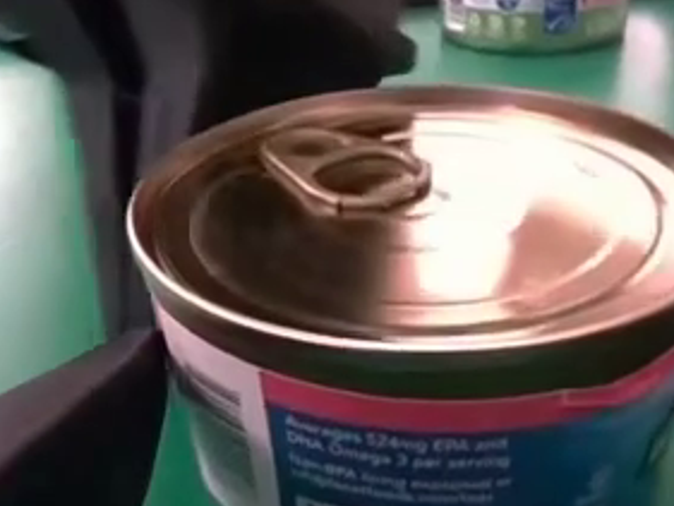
The range from the camera to point (272, 389) is 9.0 centimetres.
The distance separating point (272, 389) and point (253, 250) is roughly 2.2 centimetres.
From where the picture was taken, point (442, 478) is about 9.0 centimetres away.
The nearer to the camera, of point (490, 241) and point (279, 92), is point (490, 241).
The depth at point (663, 334) is 8.6 centimetres.
The estimated distance from point (490, 241) to point (442, 478) is 3.2 centimetres.
The estimated depth of point (483, 264) from the camera is 9.9 centimetres.
From point (483, 264) to point (279, 92) it is 6.7 centimetres.
